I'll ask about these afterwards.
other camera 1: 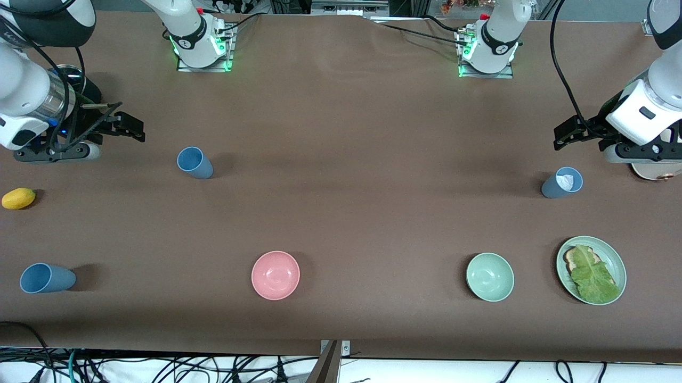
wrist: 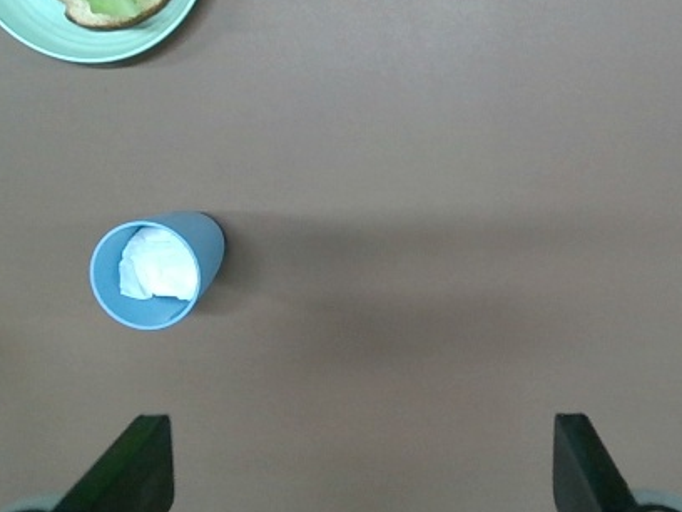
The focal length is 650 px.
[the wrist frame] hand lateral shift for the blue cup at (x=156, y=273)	0.18 metres left
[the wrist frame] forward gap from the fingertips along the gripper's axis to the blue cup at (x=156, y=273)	0.33 metres
